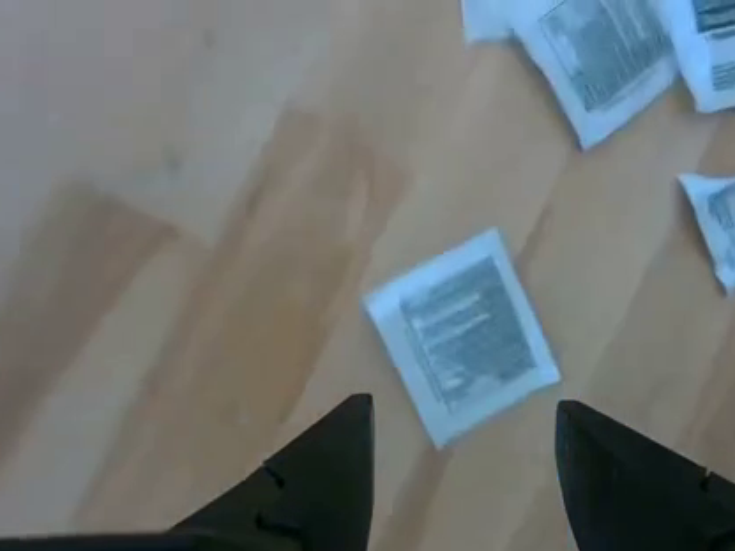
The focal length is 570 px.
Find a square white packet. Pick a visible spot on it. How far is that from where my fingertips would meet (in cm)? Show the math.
Where the fingertips would meet: pixel (473, 422), depth ≈ 11.0 cm
Square white packet: pixel (453, 311), depth ≈ 18.7 cm
Ahead = object depth - fingertip depth = 18.7 - 11.0 = 7.7 cm
Right of the fingertips ≈ 0.1 cm
Down from the fingertips ≈ -2.3 cm
Straight-line distance = √(ahead² + right² + down²) = √(7.7² + 0.1² + (-2.3)²) = 8.0 cm
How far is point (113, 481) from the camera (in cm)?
16.6
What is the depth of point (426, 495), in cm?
19.2
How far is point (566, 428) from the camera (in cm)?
9.9
